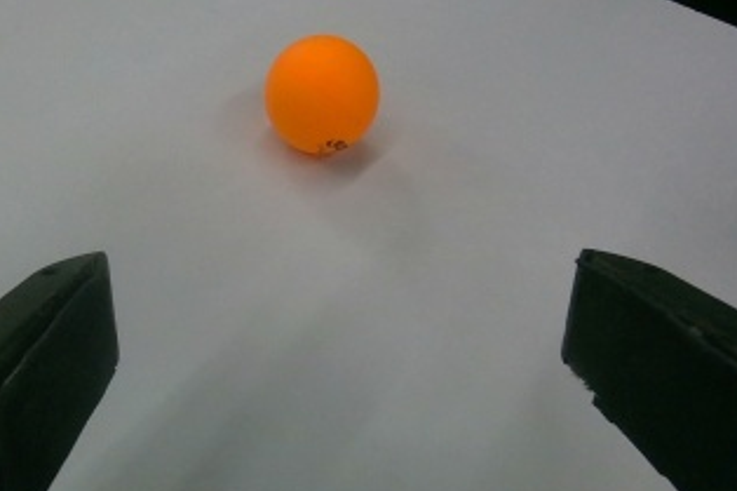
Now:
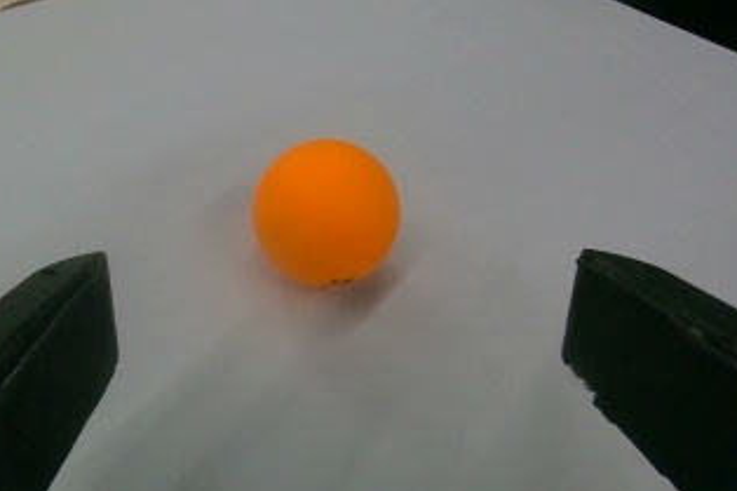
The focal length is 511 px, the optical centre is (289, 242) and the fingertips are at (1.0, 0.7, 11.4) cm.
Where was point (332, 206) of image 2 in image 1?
[327, 79]
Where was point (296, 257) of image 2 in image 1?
[300, 123]
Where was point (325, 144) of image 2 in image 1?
[321, 38]
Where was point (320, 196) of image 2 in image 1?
[318, 72]
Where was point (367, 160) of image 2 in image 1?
[354, 50]
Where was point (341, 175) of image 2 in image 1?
[335, 57]
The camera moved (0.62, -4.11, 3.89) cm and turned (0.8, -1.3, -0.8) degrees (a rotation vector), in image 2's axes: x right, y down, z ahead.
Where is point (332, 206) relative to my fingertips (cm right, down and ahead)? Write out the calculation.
Same point in image 1: (327, 79)
Lens distortion: small
Corrected for the turn = (327, 79) rotated by (-0.8, 1.3, 0.8) degrees = (341, 87)
Disparity in y = 87 - 206 = -119 px
Pixels from centre = 87 - 242 = -155 px
Depth = (focal length × move down - pixels from centre × move ahead) / disparity = (511 × (-4.11) - (-155) × 3.89) / (-119) = (-2100.21 - (-602.95)) / (-119) = -1497.26 / (-119) = 12.6 cm
Right of the camera = (x - centre x) × depth / focal length = (332 - 289) × 12.6 / 511 = 1.1 cm
Down from the camera = (y - centre y) × depth / focal length = (206 - 242) × 12.6 / 511 = -0.9 cm
Offset = (right, down, depth) - fingertips = (1.1, -0.9, 12.6) - (1.0, 0.7, 11.4) = (0.1, -1.6, 1.2) cm
Between the fingers? no
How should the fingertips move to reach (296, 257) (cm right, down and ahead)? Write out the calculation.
Same point in image 1: (300, 123)
Lens distortion: small
Corrected for the turn = (300, 123) rotated by (-0.8, 1.3, 0.8) degrees = (313, 131)
Disparity in y = 131 - 257 = -126 px
Pixels from centre = 131 - 242 = -111 px
Depth = (focal length × move down - pixels from centre × move ahead) / disparity = (511 × (-4.11) - (-111) × 3.89) / (-126) = (-2100.21 - (-431.79)) / (-126) = -1668.42 / (-126) = 13.2 cm
Right of the camera = (x - centre x) × depth / focal length = (296 - 289) × 13.2 / 511 = 0.2 cm
Down from the camera = (y - centre y) × depth / focal length = (257 - 242) × 13.2 / 511 = 0.4 cm
Offset = (right, down, depth) - fingertips = (0.2, 0.4, 13.2) - (1.0, 0.7, 11.4) = (-0.8, -0.3, 1.8) cm
Between the fingers? no
